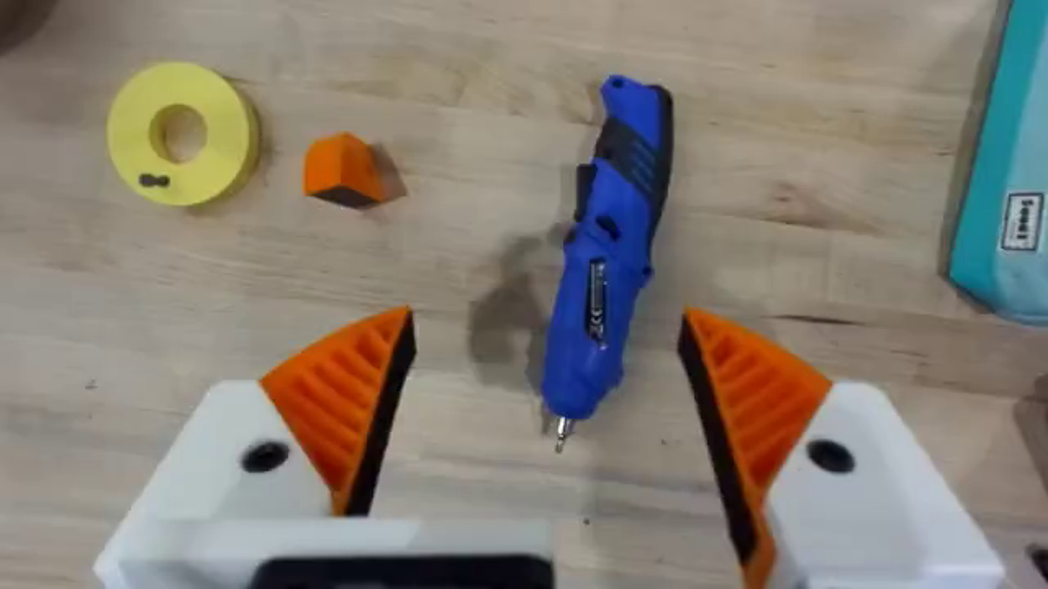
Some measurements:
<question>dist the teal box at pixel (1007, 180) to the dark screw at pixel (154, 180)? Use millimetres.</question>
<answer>510 millimetres.</answer>
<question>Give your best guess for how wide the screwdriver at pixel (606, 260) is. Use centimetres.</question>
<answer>5.4 centimetres.</answer>
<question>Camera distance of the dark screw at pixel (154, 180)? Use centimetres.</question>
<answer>36.5 centimetres.</answer>
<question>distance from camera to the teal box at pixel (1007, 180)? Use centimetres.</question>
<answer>35.1 centimetres.</answer>
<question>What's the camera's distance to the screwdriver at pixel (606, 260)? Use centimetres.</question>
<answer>34.6 centimetres.</answer>
